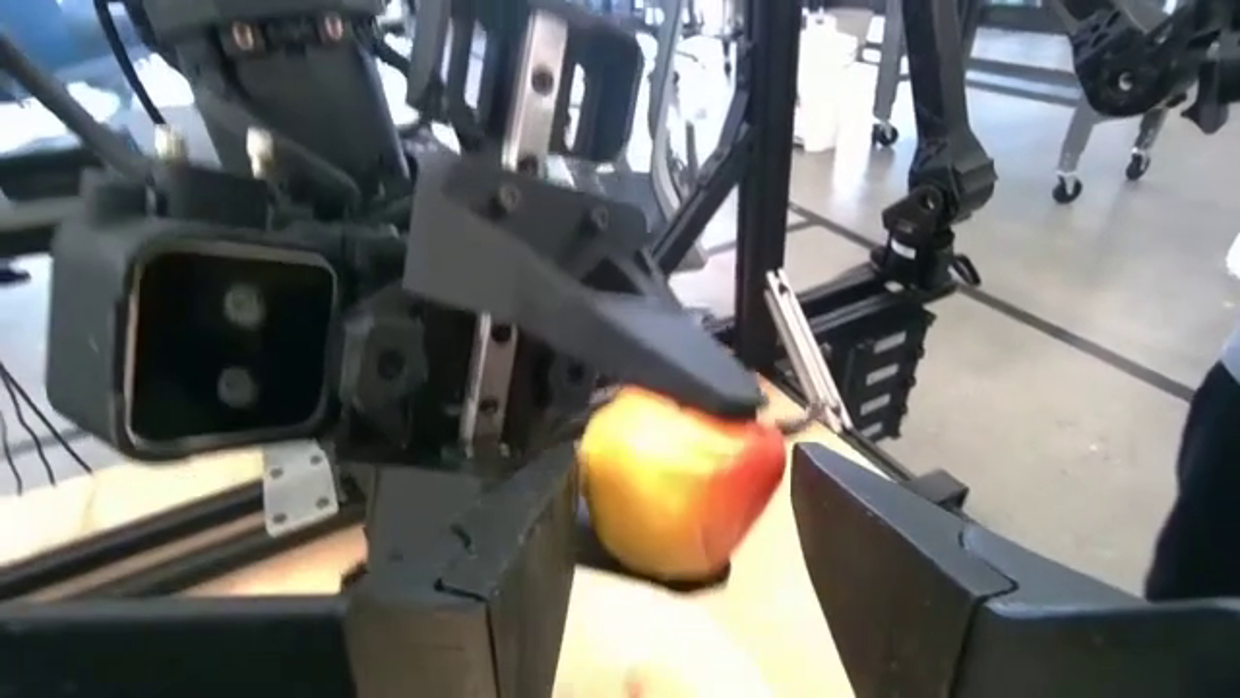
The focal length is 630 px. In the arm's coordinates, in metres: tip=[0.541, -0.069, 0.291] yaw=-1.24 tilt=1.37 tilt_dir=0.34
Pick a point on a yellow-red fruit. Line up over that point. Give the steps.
Yellow-red fruit: at (677, 491)
Spot straight below the gripper: (682, 465)
Offset right in the image ≈ -0.002 m
Offset up in the image ≈ -0.017 m
Image right, in the arm's axes = (cos(yaw), sin(yaw)) = (cos(-1.24), sin(-1.24)) = (0.325, -0.946)
Image up, in the arm's axes = (-sin(yaw), cos(yaw)) = (0.946, 0.325)
Move = offset right × image right + offset up × image up = -0.002 × (0.325, -0.946) + (-0.017) × (0.946, 0.325) = (-0.017, -0.004) m
Target = tip + move = (0.541, -0.069) + (-0.017, -0.004) = (0.524, -0.073) m
Length of the move = √((-0.017)² + (-0.004)²) = 0.017 m
Lined up before moving (within 0.02 m)? 0.017 < 0.02, so yes
